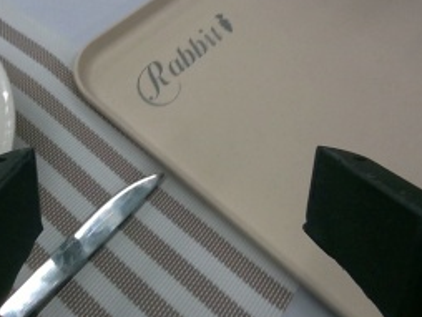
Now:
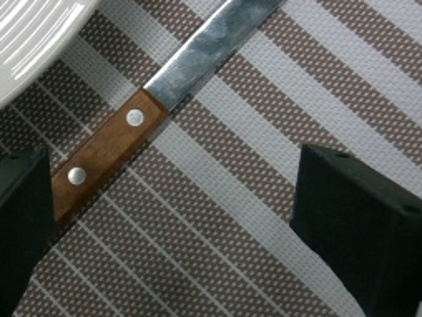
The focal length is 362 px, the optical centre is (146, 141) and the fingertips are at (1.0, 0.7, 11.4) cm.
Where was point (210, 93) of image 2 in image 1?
[50, 311]
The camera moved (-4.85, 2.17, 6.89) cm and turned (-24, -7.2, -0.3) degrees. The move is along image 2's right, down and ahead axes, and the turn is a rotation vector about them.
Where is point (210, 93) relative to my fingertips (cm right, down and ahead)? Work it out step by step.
Match in image 1: (50, 311)
Lens distortion: small
Without the rotation = (50, 311) rotated by (24, 7.2, 0.3) degrees = (104, 146)
Parallax in x = 104 - 210 = -106 px
Pixels from centre = 104 - 146 = -42 px
Depth = (focal length × move right - pixels from centre × move ahead) / parallax = (362 × (-4.85) - (-42) × 6.89) / (-106) = (-1755.7 - (-289.38)) / (-106) = -1466.32 / (-106) = 13.8 cm
Right of the camera = (x - centre x) × depth / focal length = (210 - 146) × 13.8 / 362 = 2.4 cm
Down from the camera = (y - centre y) × depth / focal length = (93 - 141) × 13.8 / 362 = -1.8 cm
From the fingertips = (right, down, depth) - fingertips = (2.4, -1.8, 13.8) - (1.0, 0.7, 11.4) = (1.4, -2.5, 2.4) cm
Would closing now pinch that exact spot? no
